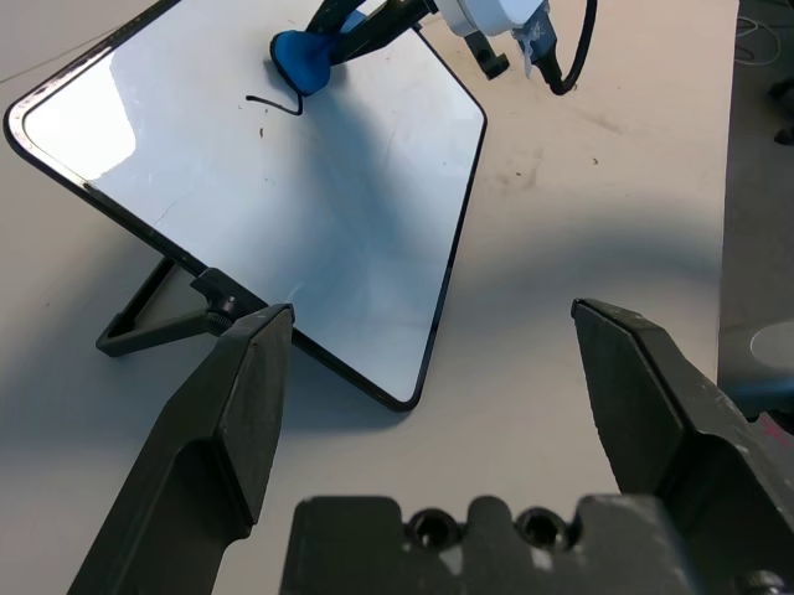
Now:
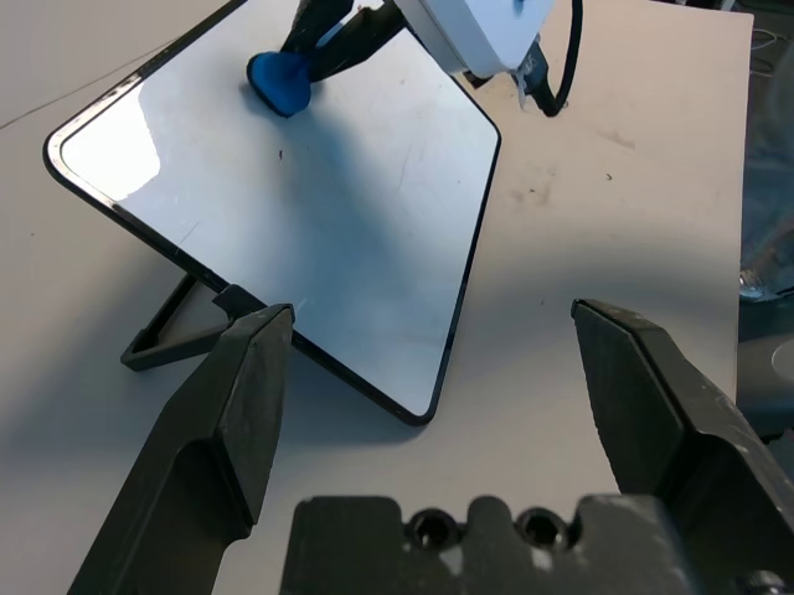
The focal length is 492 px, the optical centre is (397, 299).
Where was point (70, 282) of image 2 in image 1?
[40, 263]
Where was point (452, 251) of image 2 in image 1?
[437, 234]
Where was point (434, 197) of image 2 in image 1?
[420, 180]
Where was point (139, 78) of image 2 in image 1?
[109, 47]
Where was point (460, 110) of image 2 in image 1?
[447, 91]
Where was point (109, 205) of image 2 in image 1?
[80, 183]
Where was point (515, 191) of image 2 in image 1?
[501, 174]
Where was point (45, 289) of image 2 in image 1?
[13, 271]
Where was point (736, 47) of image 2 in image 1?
[721, 33]
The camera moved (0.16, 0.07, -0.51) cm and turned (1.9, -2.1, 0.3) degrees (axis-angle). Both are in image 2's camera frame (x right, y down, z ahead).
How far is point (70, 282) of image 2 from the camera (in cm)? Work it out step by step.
Match in image 1: (40, 263)
Lens distortion: small
Without the rotation = (40, 263) rotated by (-1.9, 2.1, -0.3) degrees = (67, 282)
Shift in x = 67 − 70 = -3 px, too small to triangulate
Depth ≈ 29.1 cm
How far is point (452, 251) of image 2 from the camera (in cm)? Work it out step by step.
Match in image 1: (437, 234)
Lens distortion: small
Without the rotation = (437, 234) rotated by (-1.9, 2.1, -0.3) degrees = (455, 250)
Shift in x = 455 − 452 = 3 px, too small to triangulate
Depth ≈ 31.2 cm
